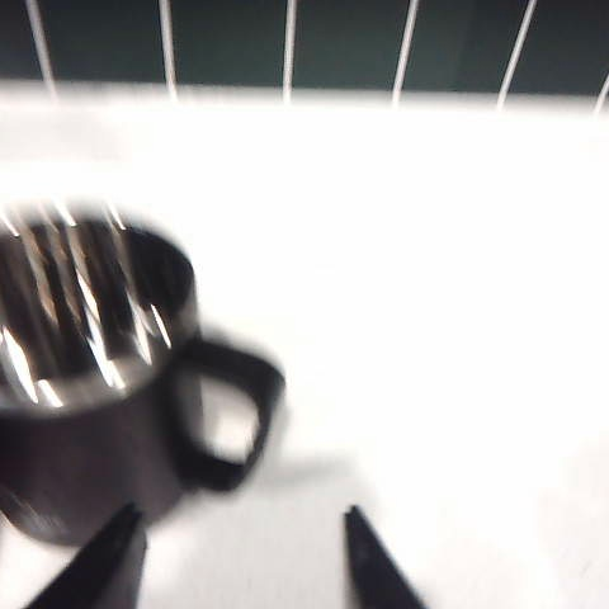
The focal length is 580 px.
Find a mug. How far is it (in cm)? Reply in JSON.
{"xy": [70, 419], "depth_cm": 15.6}
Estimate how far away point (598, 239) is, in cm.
39.2
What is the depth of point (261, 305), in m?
0.324
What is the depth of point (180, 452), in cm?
20.7
